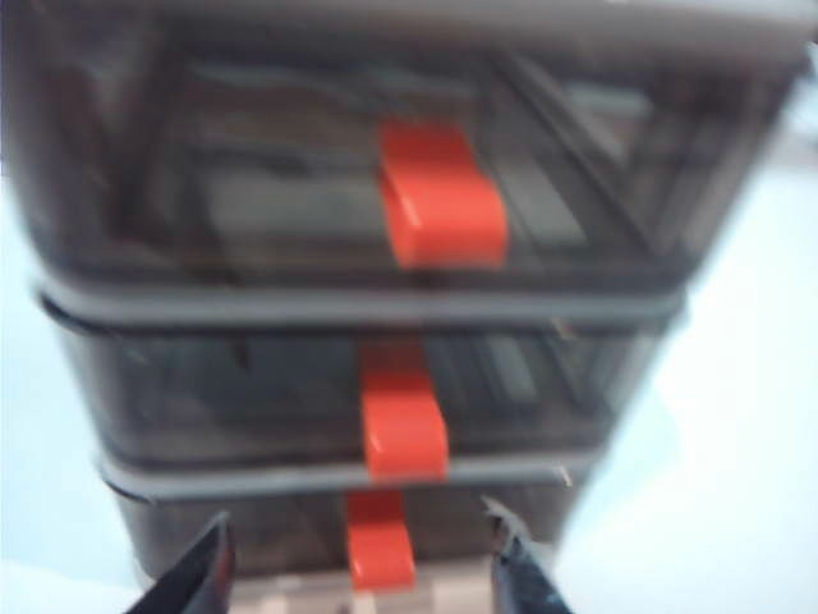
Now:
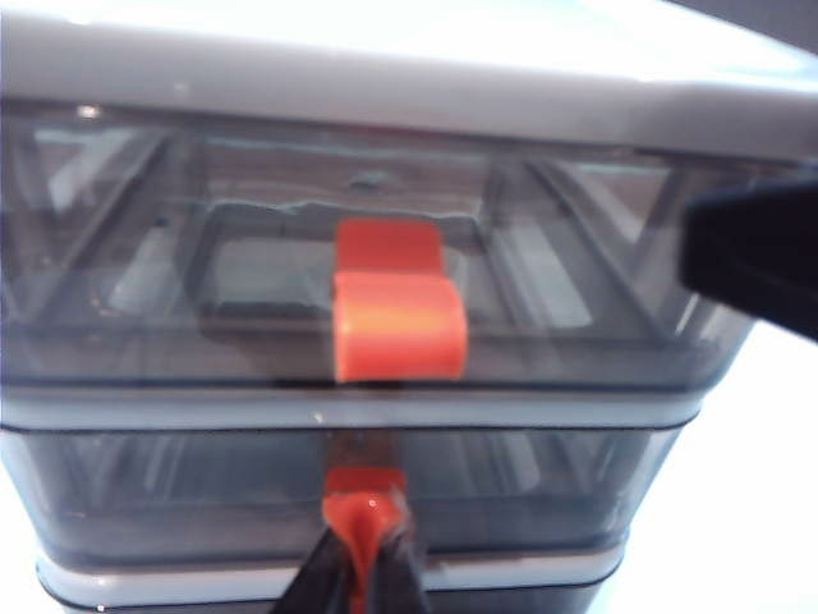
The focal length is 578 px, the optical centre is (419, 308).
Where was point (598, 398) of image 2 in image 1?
[592, 292]
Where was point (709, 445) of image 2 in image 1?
[681, 372]
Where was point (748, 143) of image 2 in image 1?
[724, 63]
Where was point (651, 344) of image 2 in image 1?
[638, 245]
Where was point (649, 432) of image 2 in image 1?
[633, 326]
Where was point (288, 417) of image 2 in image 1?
[331, 304]
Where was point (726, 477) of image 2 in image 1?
[695, 399]
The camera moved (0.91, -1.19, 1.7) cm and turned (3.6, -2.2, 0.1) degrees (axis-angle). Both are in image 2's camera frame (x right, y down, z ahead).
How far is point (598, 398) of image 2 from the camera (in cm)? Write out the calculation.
Match in image 1: (592, 292)
Lens distortion: small
Without the rotation = (592, 292) rotated by (-3.6, 2.2, -0.1) degrees = (617, 328)
Shift in y = 328 - 398 = -70 px
Pixels from centre = 328 - 308 = 20 px
Depth = (focal length × move down - pixels from centre × move ahead) / shift = (578 × (-1.19) - 20 × 1.7) / (-70) = (-687.82 - 34) / (-70) = -721.82 / (-70) = 10.3 cm
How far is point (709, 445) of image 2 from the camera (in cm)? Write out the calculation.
Match in image 1: (681, 372)
Lens distortion: small
Without the rotation = (681, 372) rotated by (-3.6, 2.2, -0.1) degrees = (711, 410)
Shift in y = 410 - 445 = -35 px
Pixels from centre = 410 - 308 = 102 px
Depth = (focal length × move down - pixels from centre × move ahead) / shift = (578 × (-1.19) - 102 × 1.7) / (-35) = (-687.82 - 173.4) / (-35) = -861.22 / (-35) = 24.6 cm
